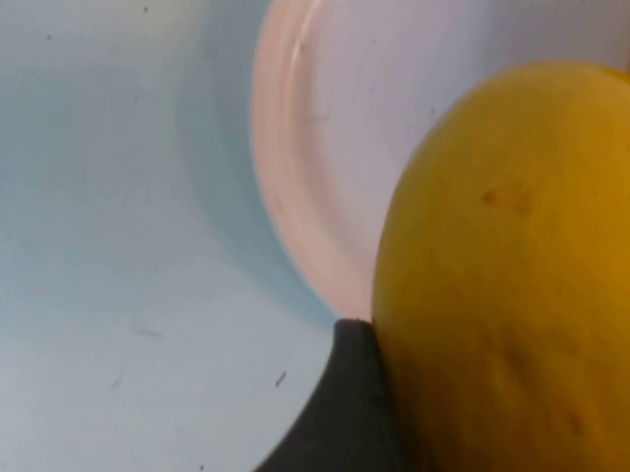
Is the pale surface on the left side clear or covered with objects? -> It is clear of objects, with only a few small dark specks and marks on it.
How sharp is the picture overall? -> Quite soft and blurry.
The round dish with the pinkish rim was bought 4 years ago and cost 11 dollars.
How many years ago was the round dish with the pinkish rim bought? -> 4 years ago
what is distance between the surface at x=416, y=41 and the plump yellow-orange fruit at x=508, y=285
In inches, please. A rough figure will do. Answer in JSON. -> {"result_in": 6}
Work out whether the surface at x=116, y=347 or the surface at x=476, y=388 is the more distant one. Answer in JSON. -> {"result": "surface at x=116, y=347"}
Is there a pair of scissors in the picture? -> No, there isn't.
Tell me which of the surface at x=126, y=414 and the plump yellow-orange fruit at x=508, y=285 sits nearer to the lens. Answer in JSON. -> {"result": "plump yellow-orange fruit at x=508, y=285"}
